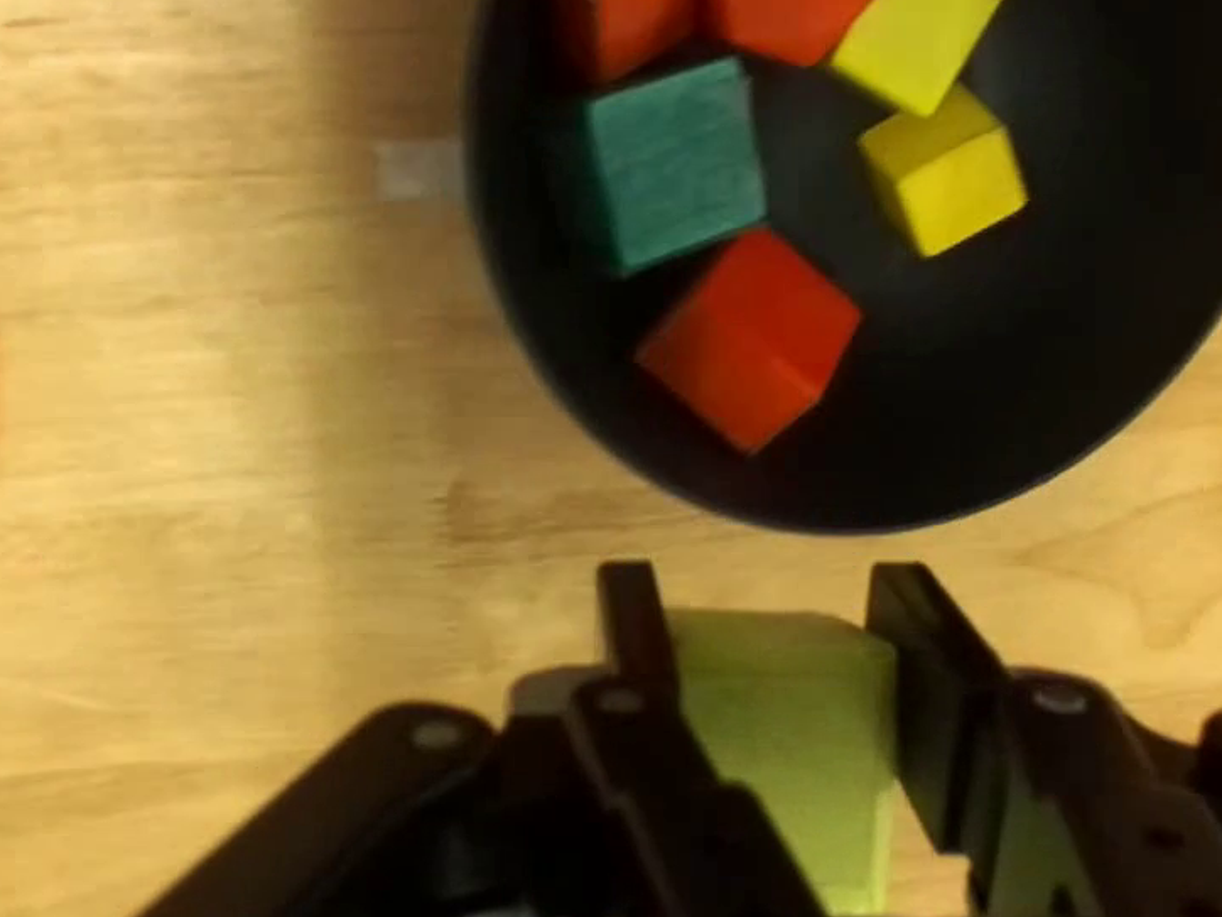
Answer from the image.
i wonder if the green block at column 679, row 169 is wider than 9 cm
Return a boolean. False
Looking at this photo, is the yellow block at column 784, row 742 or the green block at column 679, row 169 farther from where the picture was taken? The green block.
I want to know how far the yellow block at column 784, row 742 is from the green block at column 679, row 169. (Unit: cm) 16.1 cm.
